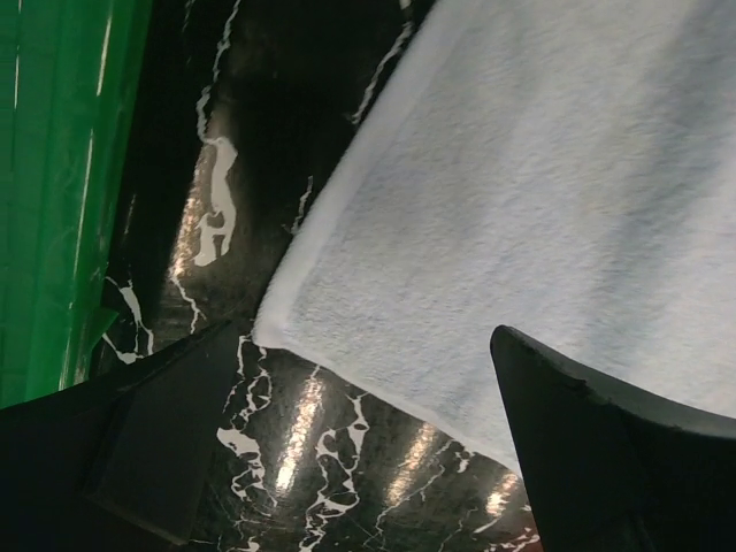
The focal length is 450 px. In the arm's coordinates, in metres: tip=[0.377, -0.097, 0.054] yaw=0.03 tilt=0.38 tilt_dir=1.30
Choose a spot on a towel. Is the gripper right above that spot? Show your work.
Towel: pixel (535, 178)
Spot straight below the gripper: (353, 275)
Gap right in the image: about 0.071 m
Gap up in the image: about 0.041 m
Image right, in the arm's axes = (cos(yaw), sin(yaw)) = (cos(0.03), sin(0.03)) = (1.000, 0.030)
Image up, in the arm's axes = (-sin(yaw), cos(yaw)) = (-0.030, 1.000)
Move = gap right * image right + gap up * image up = 0.071 * (1.000, 0.030) + 0.041 * (-0.030, 1.000) = (0.070, 0.043) m
Goal = tip + move = (0.377, -0.097) + (0.070, 0.043) = (0.447, -0.054) m
Length of the move = sqrt(0.070^2 + 0.043^2) = 0.082 m
Lined up (within 0.02 m)? 0.082 >= 0.02, so no
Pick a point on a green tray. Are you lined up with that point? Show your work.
Green tray: pixel (70, 52)
Spot straight below the gripper: (353, 275)
Gap right in the image: about -0.082 m
Gap up in the image: about 0.084 m
Image right, in the arm's axes = (cos(yaw), sin(yaw)) = (cos(0.03), sin(0.03)) = (1.000, 0.030)
Image up, in the arm's axes = (-sin(yaw), cos(yaw)) = (-0.030, 1.000)
Move = gap right * image right + gap up * image up = -0.082 * (1.000, 0.030) + 0.084 * (-0.030, 1.000) = (-0.085, 0.082) m
Goal = tip + move = (0.377, -0.097) + (-0.085, 0.082) = (0.292, -0.015) m
Length of the move = sqrt((-0.085)^2 + 0.082^2) = 0.118 m
Lined up (within 0.02 m)? 0.118 >= 0.02, so no
